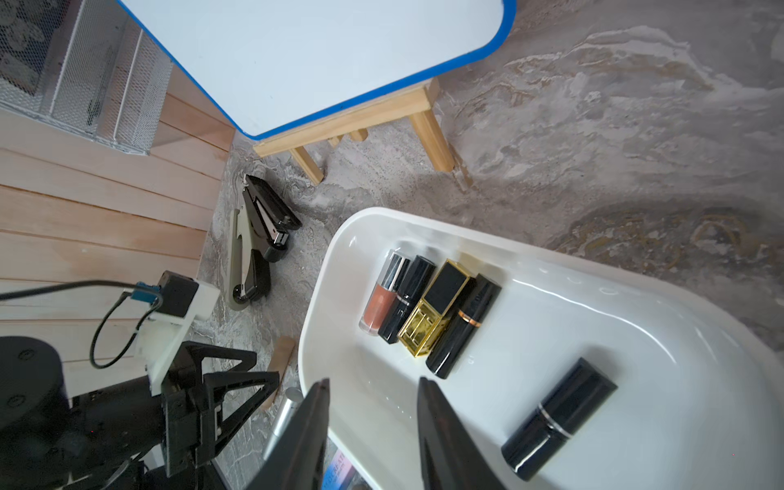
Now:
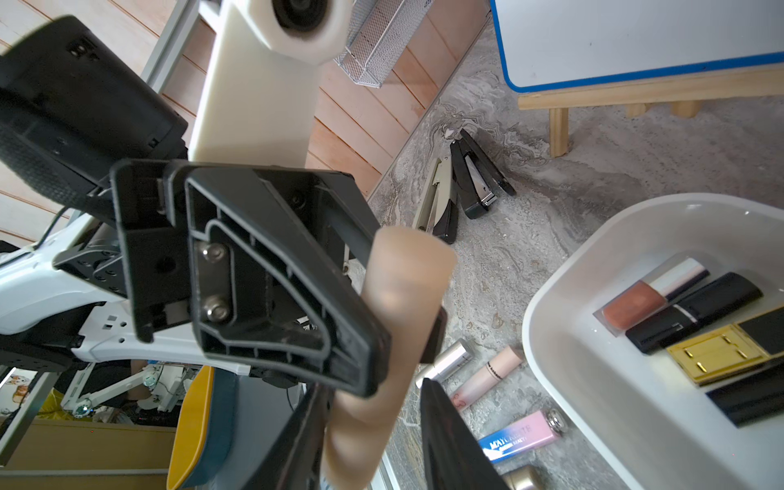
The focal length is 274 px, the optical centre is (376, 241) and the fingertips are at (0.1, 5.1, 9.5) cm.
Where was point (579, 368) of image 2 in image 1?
[368, 372]
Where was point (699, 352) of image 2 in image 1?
[412, 327]
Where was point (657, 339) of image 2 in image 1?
[393, 327]
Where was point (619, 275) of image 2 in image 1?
[369, 278]
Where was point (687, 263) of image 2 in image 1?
[394, 257]
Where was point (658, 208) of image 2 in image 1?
[353, 226]
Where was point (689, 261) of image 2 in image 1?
[394, 255]
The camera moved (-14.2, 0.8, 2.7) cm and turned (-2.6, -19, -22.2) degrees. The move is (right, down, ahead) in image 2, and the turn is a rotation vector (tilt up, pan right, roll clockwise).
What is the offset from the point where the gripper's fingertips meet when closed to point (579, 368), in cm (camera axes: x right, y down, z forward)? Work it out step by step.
Match in image 1: (368, 372)
Lens distortion: small
With the camera's turn undone = (368, 372) rotated by (2.6, 19, 22.2) degrees = (411, 364)
Parallax in x = 411 - 579 = -168 px
Pixels from centre = 411 - 376 = 35 px
Depth = (focal length * move right - pixels from centre * move ahead) / parallax = (274 * (-14.2) - 35 * 2.7) / (-168) = (-3890.8 - 94.5) / (-168) = -3985.3 / (-168) = 23.7 cm
Right of the camera ≈ 17.6 cm
Down from the camera ≈ 10.3 cm
From the fingertips = (right, down, depth) - fingertips = (17.6, 10.3, 23.7) - (0.1, 5.1, 9.5) = (17.5, 5.2, 14.2) cm
Between the fingers? no
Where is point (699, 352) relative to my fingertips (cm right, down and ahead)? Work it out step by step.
Match in image 1: (412, 327)
Lens distortion: small
With the camera's turn undone = (412, 327) rotated by (2.6, 19, 22.2) degrees = (471, 346)
Parallax in x = 471 - 699 = -228 px
Pixels from centre = 471 - 376 = 95 px
Depth = (focal length * move right - pixels from centre * move ahead) / parallax = (274 * (-14.2) - 95 * 2.7) / (-228) = (-3890.8 - 256.5) / (-228) = -4147.3 / (-228) = 18.2 cm
Right of the camera ≈ 21.5 cm
Down from the camera ≈ 6.9 cm
From the fingertips = (right, down, depth) - fingertips = (21.5, 6.9, 18.2) - (0.1, 5.1, 9.5) = (21.4, 1.8, 8.7) cm
Between the fingers? no
